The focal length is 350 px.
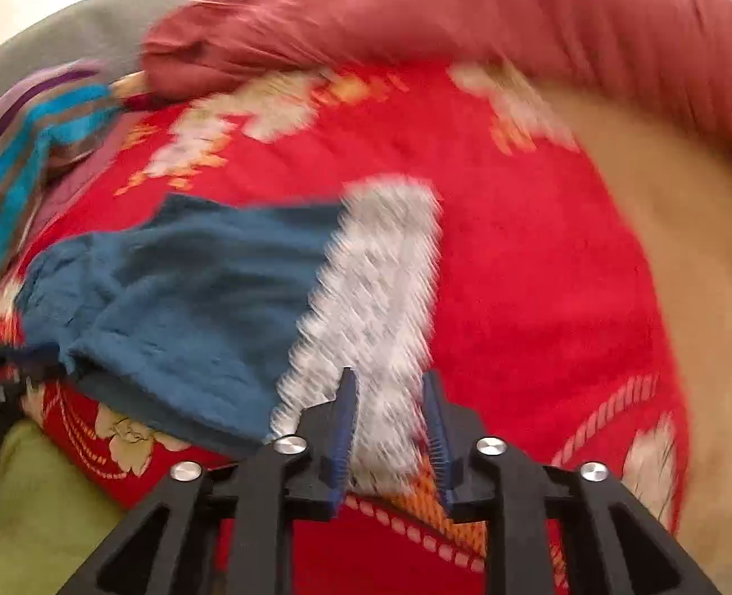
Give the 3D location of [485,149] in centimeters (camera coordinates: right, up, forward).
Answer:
(11.9, 15.0, 31.1)

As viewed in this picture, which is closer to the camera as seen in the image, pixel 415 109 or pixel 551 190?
pixel 551 190

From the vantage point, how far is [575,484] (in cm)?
6.0

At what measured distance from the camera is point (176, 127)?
58.6 cm

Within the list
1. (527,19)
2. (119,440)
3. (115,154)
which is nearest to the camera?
(119,440)

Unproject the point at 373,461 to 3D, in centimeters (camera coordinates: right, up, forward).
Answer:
(0.2, -7.5, 14.6)

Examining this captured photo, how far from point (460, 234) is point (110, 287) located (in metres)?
0.341

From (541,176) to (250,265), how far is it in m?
0.262

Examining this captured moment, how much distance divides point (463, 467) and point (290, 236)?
9.35 inches

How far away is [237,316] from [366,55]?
1.836 feet

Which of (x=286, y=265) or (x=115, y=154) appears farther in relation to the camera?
(x=115, y=154)

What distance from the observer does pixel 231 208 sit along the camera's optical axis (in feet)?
1.018

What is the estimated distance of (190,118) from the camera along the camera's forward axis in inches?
23.44

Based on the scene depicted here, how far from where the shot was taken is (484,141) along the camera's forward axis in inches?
12.69

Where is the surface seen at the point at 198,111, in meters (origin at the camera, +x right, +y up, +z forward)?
(-0.368, 0.397, 0.603)

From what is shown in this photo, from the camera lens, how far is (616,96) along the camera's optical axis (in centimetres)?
39.4

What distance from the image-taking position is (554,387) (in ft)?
0.518

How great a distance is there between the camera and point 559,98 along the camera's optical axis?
1.354ft

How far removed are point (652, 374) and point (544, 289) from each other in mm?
89

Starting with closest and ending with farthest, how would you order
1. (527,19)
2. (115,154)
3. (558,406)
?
(558,406)
(527,19)
(115,154)

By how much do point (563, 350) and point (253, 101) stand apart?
0.636 metres

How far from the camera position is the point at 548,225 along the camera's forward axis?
0.229m

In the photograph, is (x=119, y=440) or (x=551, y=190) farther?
(x=551, y=190)
